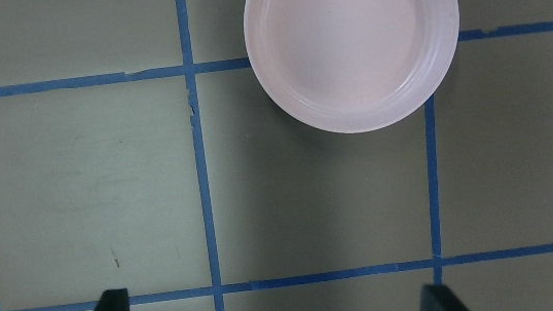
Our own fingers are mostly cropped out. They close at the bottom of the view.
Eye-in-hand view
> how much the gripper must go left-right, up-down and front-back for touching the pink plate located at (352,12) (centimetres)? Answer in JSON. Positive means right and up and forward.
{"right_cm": 10.0, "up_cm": 13.4, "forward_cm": 32.5}
